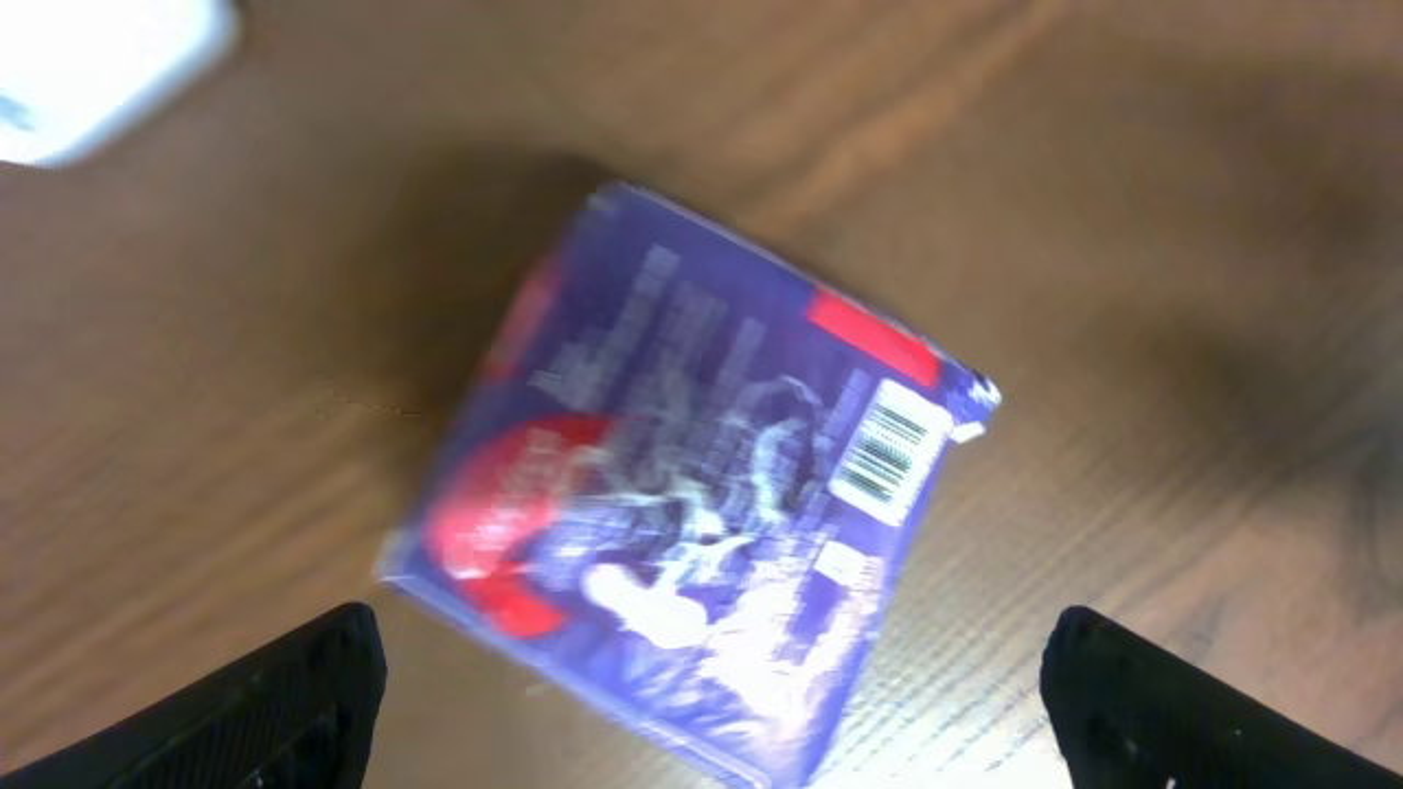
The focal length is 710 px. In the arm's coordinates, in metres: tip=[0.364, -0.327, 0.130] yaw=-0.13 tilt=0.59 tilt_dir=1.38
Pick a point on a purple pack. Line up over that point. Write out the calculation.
Purple pack: at (660, 533)
Going straight down, the gripper lands at: (689, 580)
Gap right in the picture ≈ -0.008 m
Gap up in the picture ≈ 0.011 m
Picture right, in the arm's axes = (cos(yaw), sin(yaw)) = (cos(-0.13), sin(-0.13)) = (0.992, -0.130)
Picture up, in the arm's axes = (-sin(yaw), cos(yaw)) = (0.130, 0.992)
Move = gap right × picture right + gap up × picture up = -0.008 × (0.992, -0.130) + 0.011 × (0.130, 0.992) = (-0.007, 0.012) m
Goal = tip + move = (0.364, -0.327) + (-0.007, 0.012) = (0.357, -0.315) m
Distance to move = √((-0.007)² + 0.012²) = 0.014 m
Lined up to begin with (within 0.02 m)? 0.014 < 0.02, so yes
